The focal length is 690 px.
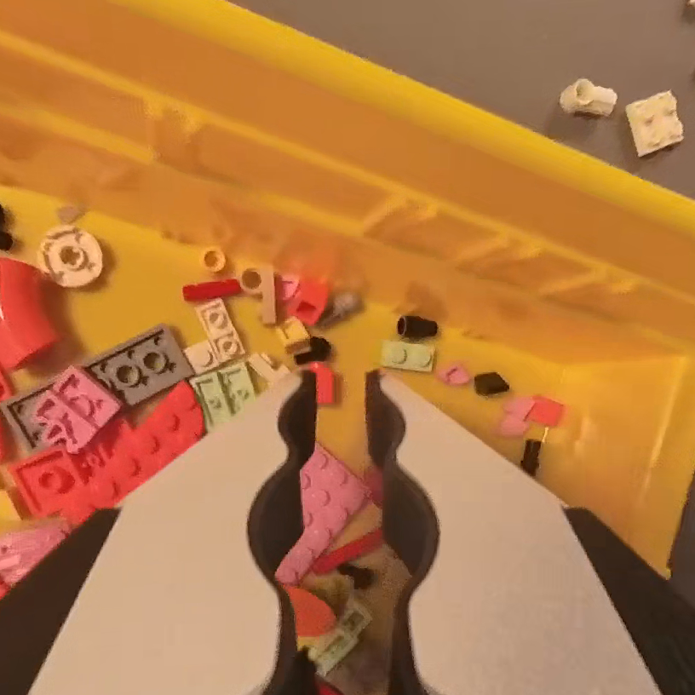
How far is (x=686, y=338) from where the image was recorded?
17.1 centimetres

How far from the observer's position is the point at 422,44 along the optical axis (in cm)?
22.2

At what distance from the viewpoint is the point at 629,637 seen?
0.073 m

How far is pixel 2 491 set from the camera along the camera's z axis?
0.175m

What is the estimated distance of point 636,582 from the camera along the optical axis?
80 millimetres

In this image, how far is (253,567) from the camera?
0.082m

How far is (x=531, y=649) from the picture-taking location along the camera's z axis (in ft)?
0.233

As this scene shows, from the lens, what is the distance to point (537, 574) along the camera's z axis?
3.22 inches
